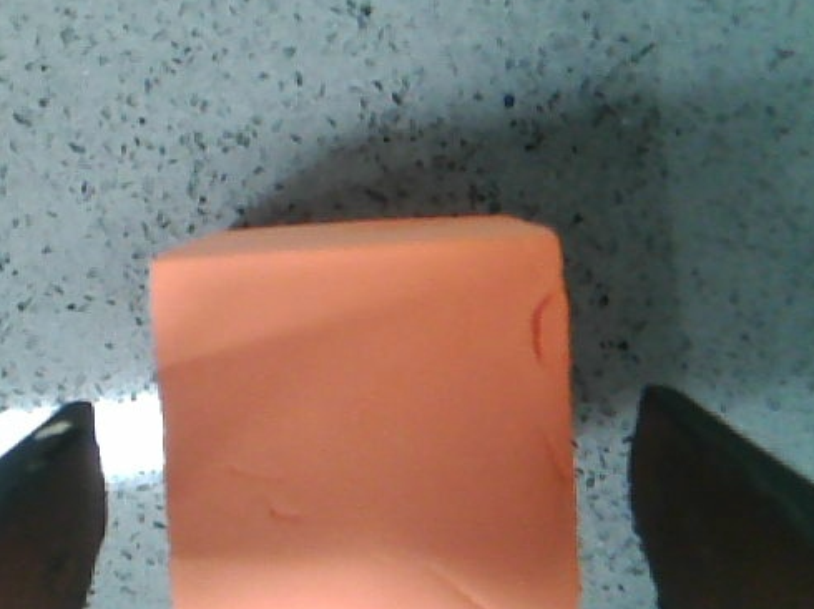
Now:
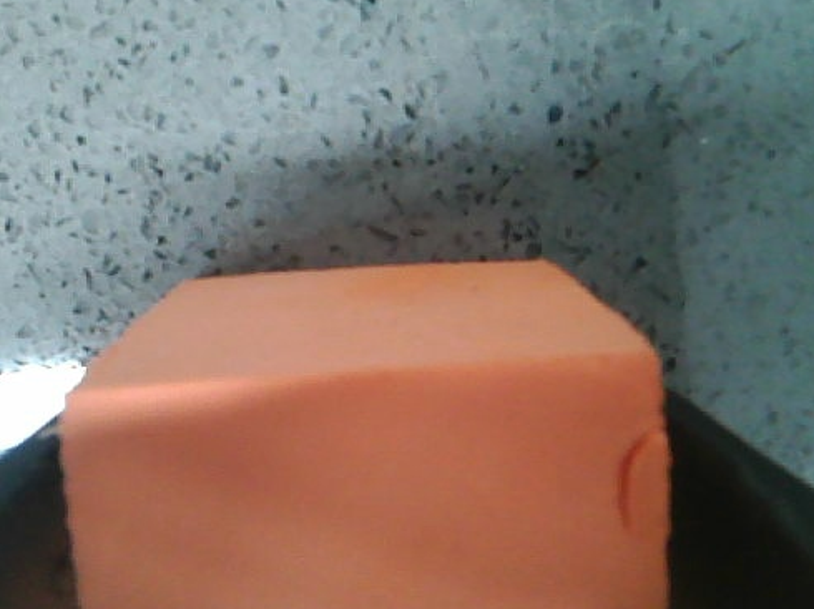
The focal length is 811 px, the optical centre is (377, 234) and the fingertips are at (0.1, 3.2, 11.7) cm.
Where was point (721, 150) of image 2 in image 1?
[639, 129]
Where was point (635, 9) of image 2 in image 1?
[569, 20]
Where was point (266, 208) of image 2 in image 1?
[284, 174]
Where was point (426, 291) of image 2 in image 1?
[406, 226]
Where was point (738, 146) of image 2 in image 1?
[652, 126]
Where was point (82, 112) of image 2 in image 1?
[143, 99]
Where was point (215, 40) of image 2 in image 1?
[246, 44]
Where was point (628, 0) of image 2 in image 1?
[564, 13]
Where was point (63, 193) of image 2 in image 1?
[127, 162]
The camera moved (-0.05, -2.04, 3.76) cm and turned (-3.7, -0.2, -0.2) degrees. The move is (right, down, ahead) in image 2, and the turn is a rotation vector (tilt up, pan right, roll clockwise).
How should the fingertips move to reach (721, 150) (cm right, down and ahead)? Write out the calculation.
Same point in image 1: (639, 129)
Lens distortion: small
With the camera's turn undone = (639, 129) rotated by (3.7, 0.2, 0.2) degrees = (645, 76)
Parallax in x = 645 - 721 = -76 px
Pixels from centre = 645 - 377 = 268 px
Depth = (focal length * move right - pixels from centre * move ahead) / parallax = (811 * (-0.05) - 268 * 3.76) / (-76) = (-40.55 - 1007.68) / (-76) = -1048.23 / (-76) = 13.8 cm
Right of the camera = (x - centre x) * depth / focal length = (721 - 377) * 13.8 / 811 = 5.9 cm
Down from the camera = (y - centre y) * depth / focal length = (150 - 234) * 13.8 / 811 = -1.4 cm
Offset = (right, down, depth) - fingertips = (5.9, -1.4, 13.8) - (0.1, 3.2, 11.7) = (5.8, -4.6, 2.1) cm
Between the fingers? no
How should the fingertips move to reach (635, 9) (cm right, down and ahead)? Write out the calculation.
Same point in image 1: (569, 20)
Lens distortion: small
With the camera's turn undone = (569, 20) rotated by (3.7, 0.2, 0.2) degrees = (577, -37)
Parallax in x = 577 - 635 = -58 px
Pixels from centre = 577 - 377 = 200 px
Depth = (focal length * move right - pixels from centre * move ahead) / parallax = (811 * (-0.05) - 200 * 3.76) / (-58) = (-40.55 - 752) / (-58) = -792.55 / (-58) = 13.7 cm
Right of the camera = (x - centre x) * depth / focal length = (635 - 377) * 13.7 / 811 = 4.4 cm
Down from the camera = (y - centre y) * depth / focal length = (9 - 234) * 13.7 / 811 = -3.8 cm
Offset = (right, down, depth) - fingertips = (4.4, -3.8, 13.7) - (0.1, 3.2, 11.7) = (4.3, -7.0, 2.0) cm
Between the fingers? no
